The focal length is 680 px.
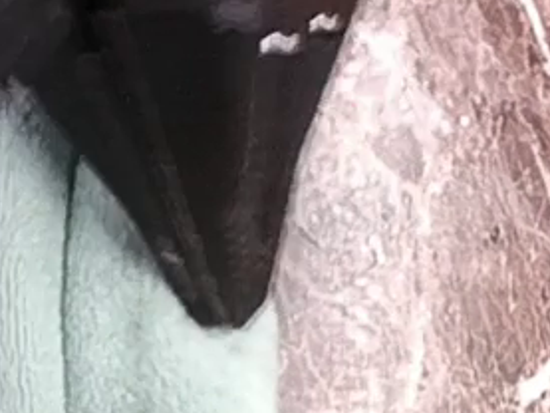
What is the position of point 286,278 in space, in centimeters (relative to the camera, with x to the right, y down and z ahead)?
(0.3, 1.8, 17.2)

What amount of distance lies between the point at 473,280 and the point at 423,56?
68mm

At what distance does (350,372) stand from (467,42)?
0.360 feet

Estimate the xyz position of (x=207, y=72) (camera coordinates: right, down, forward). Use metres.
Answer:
(-0.010, -0.019, 0.097)

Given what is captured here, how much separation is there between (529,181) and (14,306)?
153 millimetres

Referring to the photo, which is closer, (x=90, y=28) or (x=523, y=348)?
(x=90, y=28)

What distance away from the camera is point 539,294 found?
0.639ft

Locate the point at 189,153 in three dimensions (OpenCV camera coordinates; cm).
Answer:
(-1.4, -0.8, 10.9)

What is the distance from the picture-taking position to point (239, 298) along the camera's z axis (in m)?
0.136

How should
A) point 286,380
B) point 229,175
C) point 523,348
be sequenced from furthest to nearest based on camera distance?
point 523,348, point 286,380, point 229,175

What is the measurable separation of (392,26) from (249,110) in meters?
0.112

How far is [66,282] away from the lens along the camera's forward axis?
140 mm

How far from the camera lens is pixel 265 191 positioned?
12.5 centimetres

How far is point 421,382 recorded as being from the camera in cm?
17.7

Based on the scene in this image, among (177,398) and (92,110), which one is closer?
(92,110)

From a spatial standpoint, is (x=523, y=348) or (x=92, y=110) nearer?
(x=92, y=110)

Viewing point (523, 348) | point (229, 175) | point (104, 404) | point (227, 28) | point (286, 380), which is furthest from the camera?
point (523, 348)

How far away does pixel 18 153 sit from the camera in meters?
0.142

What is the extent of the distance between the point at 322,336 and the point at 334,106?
63mm

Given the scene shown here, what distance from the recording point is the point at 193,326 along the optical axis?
5.44 inches

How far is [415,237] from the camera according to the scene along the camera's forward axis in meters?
0.186

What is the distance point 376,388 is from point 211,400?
2.22 inches

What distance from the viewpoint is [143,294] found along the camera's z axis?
138 millimetres
